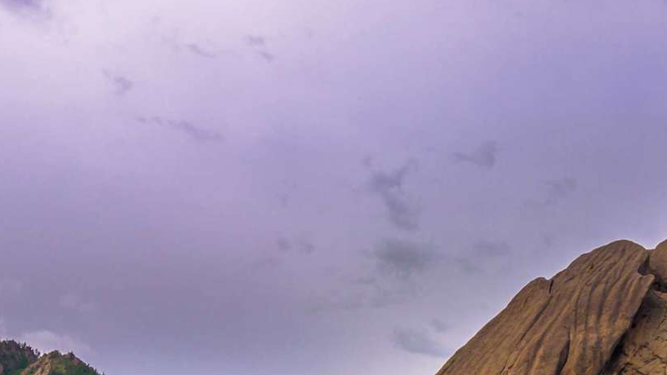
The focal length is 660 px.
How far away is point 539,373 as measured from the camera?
68193 millimetres

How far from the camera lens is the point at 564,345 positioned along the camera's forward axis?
230 ft

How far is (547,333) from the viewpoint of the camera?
237 ft

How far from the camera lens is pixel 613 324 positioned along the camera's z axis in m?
70.0
